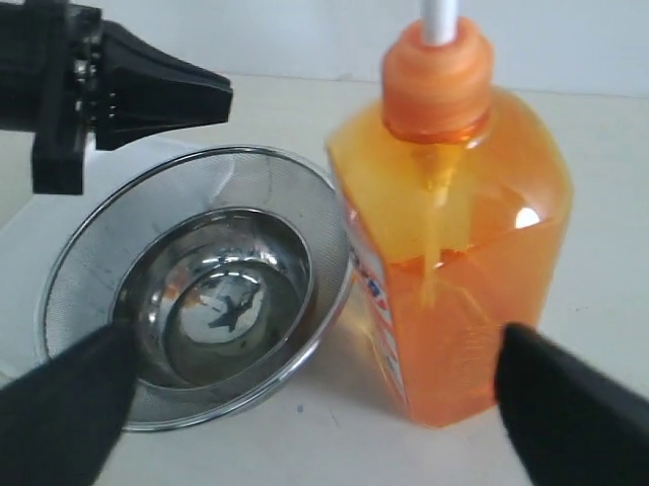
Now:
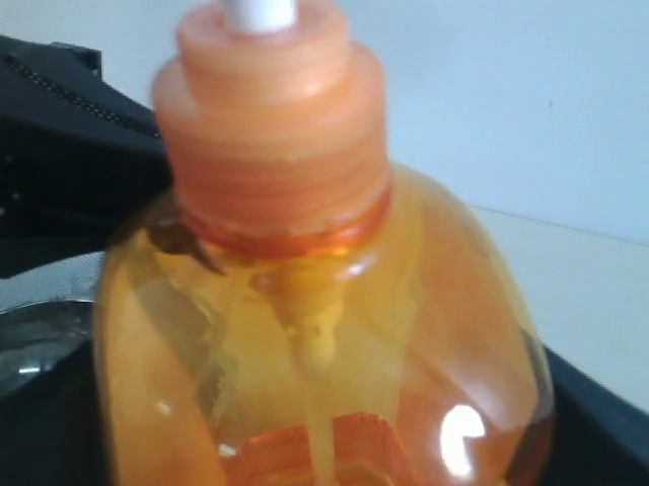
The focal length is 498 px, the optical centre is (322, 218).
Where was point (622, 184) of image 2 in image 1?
[638, 56]
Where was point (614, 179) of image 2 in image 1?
[631, 52]
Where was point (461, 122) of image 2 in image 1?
[496, 22]
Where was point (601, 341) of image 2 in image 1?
[627, 187]
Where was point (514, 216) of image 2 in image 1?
[548, 96]
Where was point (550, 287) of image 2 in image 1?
[583, 151]
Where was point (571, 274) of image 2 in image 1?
[600, 138]
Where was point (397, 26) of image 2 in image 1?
out of view
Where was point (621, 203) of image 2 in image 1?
[638, 71]
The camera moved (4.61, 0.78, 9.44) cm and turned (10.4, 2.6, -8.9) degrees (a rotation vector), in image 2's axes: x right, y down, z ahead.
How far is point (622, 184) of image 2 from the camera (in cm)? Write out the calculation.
Same point in image 1: (638, 56)
Lens distortion: small
Corrected for the turn = (638, 56) rotated by (-10.4, -2.6, 8.9) degrees = (611, 199)
Disparity in y = 199 - 184 = 15 px
Pixels from centre = 199 - 218 = -19 px
Depth = (focal length · move down - pixels from centre · move ahead) / disparity = (498 · 0.78 - (-19) · 9.44) / 15 = (388.44 - (-179.36)) / 15 = 567.8 / 15 = 37.9 cm
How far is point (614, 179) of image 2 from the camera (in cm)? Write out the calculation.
Same point in image 1: (631, 52)
Lens distortion: small
Corrected for the turn = (631, 52) rotated by (-10.4, -2.6, 8.9) degrees = (605, 195)
Disparity in y = 195 - 179 = 16 px
Pixels from centre = 195 - 218 = -23 px
Depth = (focal length · move down - pixels from centre · move ahead) / disparity = (498 · 0.78 - (-23) · 9.44) / 16 = (388.44 - (-217.12)) / 16 = 605.56 / 16 = 37.8 cm
